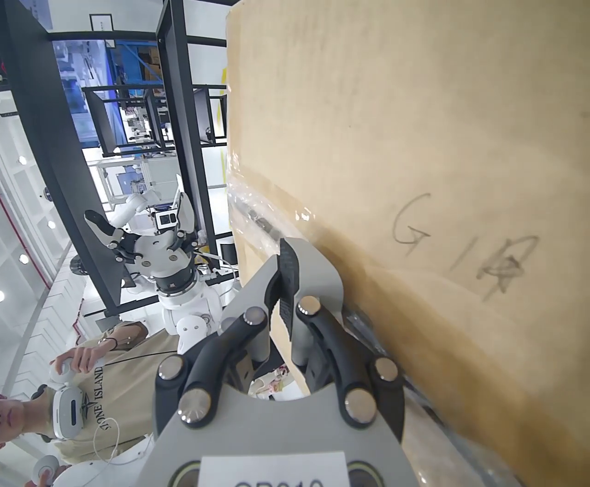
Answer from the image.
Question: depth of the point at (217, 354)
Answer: 0.068 m.

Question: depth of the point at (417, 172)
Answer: 0.062 m.

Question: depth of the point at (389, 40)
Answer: 0.057 m.

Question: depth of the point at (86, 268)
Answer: 0.557 m.

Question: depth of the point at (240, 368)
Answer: 0.074 m.

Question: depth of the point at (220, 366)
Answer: 0.065 m.

